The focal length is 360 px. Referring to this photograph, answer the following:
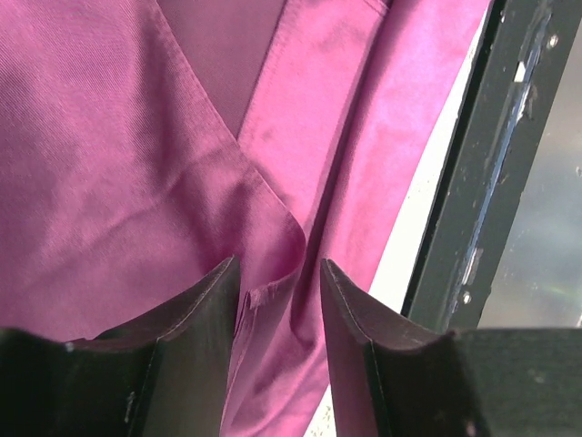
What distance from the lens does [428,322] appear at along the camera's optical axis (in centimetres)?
31.6

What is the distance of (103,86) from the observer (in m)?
0.133

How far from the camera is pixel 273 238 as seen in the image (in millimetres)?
187

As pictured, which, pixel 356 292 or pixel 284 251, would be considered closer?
pixel 356 292

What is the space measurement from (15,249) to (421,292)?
0.899 feet

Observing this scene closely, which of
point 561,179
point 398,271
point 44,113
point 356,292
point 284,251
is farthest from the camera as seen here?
point 561,179

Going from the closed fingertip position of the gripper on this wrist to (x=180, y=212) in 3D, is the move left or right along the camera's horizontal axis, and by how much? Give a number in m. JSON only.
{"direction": "left", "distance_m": 0.045}

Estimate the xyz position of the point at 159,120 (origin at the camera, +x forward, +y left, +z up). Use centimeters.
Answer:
(14.7, 5.6, 4.2)

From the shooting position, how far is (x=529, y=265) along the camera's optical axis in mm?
417

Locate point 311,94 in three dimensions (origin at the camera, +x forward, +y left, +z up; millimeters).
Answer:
(188, -10, 68)

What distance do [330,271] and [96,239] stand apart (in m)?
0.096

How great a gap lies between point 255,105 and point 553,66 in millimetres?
315

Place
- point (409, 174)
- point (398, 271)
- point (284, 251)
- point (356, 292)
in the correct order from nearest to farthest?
point (356, 292) < point (284, 251) < point (409, 174) < point (398, 271)

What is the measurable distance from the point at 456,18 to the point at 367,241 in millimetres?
143

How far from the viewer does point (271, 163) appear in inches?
7.25

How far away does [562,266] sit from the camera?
0.488m

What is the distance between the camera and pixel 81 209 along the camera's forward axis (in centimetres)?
13.9

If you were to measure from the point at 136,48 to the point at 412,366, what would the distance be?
14.7cm

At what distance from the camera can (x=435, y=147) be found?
0.853ft

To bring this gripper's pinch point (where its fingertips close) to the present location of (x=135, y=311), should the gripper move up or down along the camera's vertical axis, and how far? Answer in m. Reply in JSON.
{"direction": "down", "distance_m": 0.022}

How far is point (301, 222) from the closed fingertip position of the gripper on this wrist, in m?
0.059

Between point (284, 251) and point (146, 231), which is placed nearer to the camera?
point (146, 231)

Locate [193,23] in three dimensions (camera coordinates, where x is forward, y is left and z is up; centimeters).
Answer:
(14.6, 4.1, 8.2)

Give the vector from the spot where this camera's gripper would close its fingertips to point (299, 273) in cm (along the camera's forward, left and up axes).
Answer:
(5.0, -1.0, -1.0)

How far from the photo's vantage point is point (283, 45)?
171 millimetres

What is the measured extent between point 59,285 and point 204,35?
0.389 ft

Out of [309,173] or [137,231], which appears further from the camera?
[309,173]
